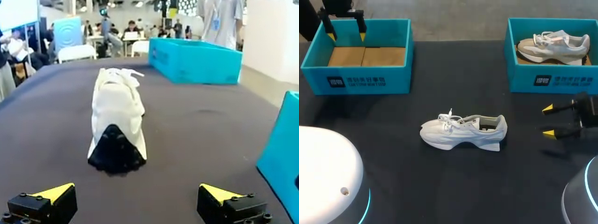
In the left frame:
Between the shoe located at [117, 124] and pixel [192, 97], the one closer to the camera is the shoe located at [117, 124].
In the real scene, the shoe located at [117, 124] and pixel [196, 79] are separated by 46.6cm, point to point.
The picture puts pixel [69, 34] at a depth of 283.8cm.
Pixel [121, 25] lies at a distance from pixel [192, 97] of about 661.2cm.
